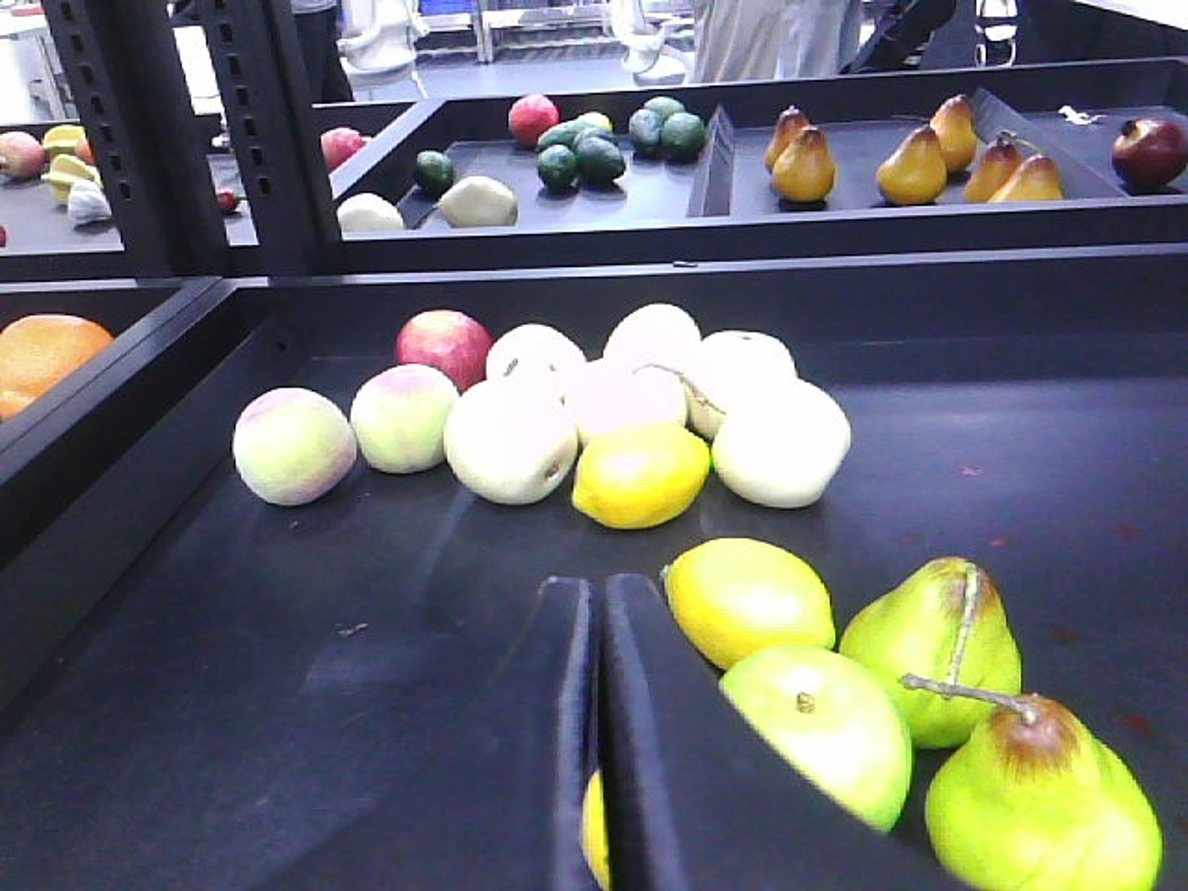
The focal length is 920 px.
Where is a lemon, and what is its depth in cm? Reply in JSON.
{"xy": [637, 477], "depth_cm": 54.9}
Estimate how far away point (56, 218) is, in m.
1.341
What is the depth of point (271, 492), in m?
0.608
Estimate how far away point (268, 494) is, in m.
0.609
